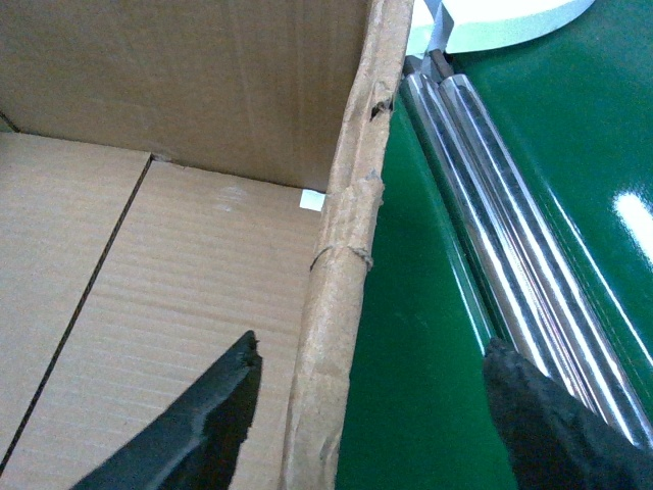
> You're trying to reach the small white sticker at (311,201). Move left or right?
left
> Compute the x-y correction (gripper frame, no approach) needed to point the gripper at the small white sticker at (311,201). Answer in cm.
3 centimetres left and 5 centimetres down
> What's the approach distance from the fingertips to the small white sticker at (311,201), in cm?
about 21 centimetres
